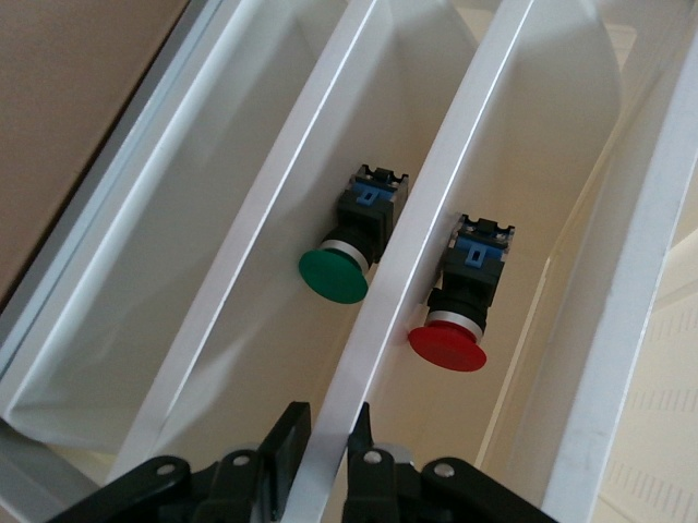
pixel of the button: (457, 311)
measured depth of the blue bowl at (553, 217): Not in frame.
